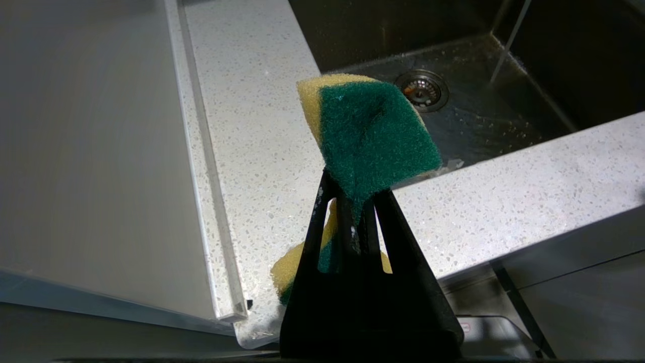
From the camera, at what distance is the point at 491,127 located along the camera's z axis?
0.661m

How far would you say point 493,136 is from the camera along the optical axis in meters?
0.652

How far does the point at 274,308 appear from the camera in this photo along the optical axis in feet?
1.029

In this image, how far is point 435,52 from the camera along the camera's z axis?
0.757 metres

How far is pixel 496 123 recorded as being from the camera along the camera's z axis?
66.6 cm

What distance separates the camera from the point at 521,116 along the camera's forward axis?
2.203 ft

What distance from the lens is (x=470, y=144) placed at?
644 millimetres

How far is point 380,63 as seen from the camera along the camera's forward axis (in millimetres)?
740
